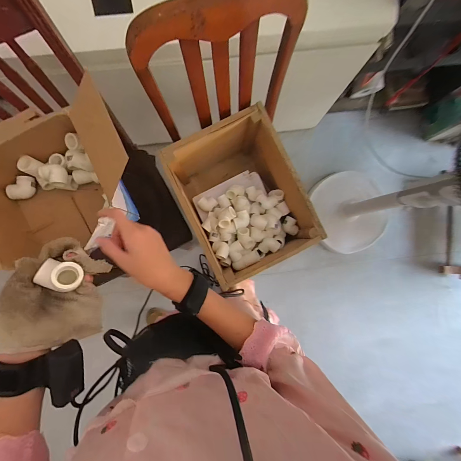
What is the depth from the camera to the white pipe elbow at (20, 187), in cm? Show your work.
Edges: (5, 188), (36, 188)
Real span across the line of sight ≈ 7.1 cm
Span in the image = 36 - 5 = 31 px
Focal length ≈ 240 px
Distance = focal length · real span / span in the image = 240 · 7.1 / 31 = 55.0 cm
